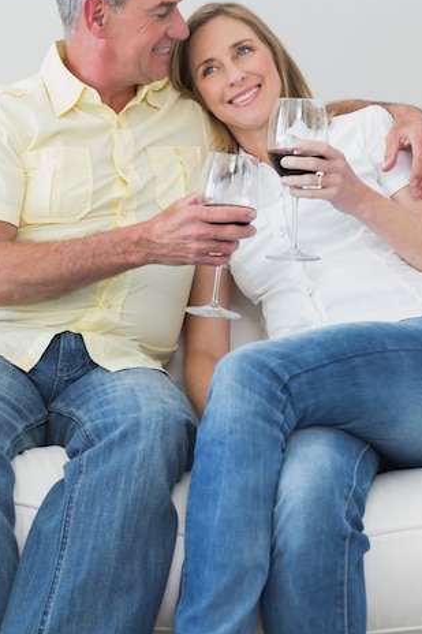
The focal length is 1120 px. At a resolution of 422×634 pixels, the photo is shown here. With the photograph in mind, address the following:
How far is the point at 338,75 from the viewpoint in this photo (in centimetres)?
284

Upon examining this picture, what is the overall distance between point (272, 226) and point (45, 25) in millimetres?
976

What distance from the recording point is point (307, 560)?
156 cm

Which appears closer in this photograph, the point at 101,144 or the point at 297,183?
the point at 297,183

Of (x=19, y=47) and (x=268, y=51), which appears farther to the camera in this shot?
(x=19, y=47)

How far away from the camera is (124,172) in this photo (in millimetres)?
2205

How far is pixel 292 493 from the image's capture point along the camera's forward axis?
1614 mm

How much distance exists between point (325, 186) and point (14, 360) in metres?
0.64

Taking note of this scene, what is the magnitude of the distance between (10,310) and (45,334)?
3.5 inches

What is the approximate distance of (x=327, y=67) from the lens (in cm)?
283

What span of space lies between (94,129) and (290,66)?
422mm

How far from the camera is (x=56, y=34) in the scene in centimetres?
278

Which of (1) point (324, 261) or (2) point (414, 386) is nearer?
(2) point (414, 386)

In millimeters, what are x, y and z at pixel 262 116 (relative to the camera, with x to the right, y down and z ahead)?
(103, -398, 2208)

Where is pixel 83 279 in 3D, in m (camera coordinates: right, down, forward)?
(-0.23, -0.07, 2.01)

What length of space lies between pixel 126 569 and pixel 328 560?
0.96ft

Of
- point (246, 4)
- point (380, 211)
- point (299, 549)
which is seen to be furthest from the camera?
point (246, 4)

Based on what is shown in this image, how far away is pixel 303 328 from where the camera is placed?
6.87ft

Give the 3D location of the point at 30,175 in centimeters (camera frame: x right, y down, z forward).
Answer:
(-35, -27, 216)

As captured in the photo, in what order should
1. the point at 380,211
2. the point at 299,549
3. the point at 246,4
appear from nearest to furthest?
the point at 299,549 → the point at 380,211 → the point at 246,4

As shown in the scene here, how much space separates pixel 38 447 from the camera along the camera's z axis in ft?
6.43

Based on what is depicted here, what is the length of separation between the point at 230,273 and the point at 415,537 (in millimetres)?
776

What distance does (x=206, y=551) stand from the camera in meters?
1.56
